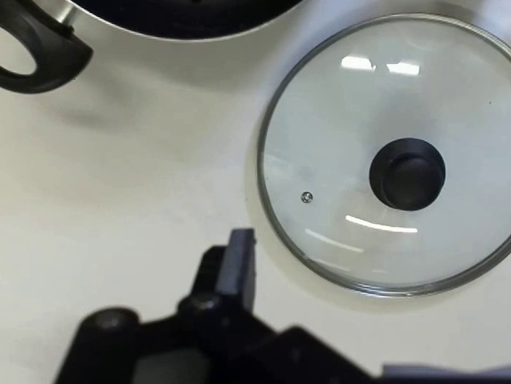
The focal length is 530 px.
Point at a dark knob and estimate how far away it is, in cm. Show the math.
Location: (409, 166)
Edges: (371, 166), (444, 181)
Size in the image = sqrt((444 - 371)**2 + (181 - 166)**2) = 75 px
Actual size ~ 5.9 cm
Depth = focal length * actual size / size in the image = 530 * 5.9 / 75 = 41.7 cm
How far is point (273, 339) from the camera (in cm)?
9.7
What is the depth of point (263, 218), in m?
0.485
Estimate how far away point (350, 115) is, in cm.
45.0
